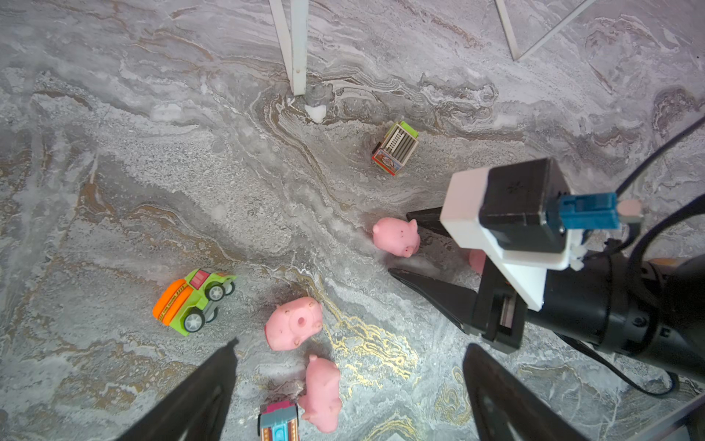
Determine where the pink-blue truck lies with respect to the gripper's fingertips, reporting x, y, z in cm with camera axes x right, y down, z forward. -5.0, 8.5, 7.9
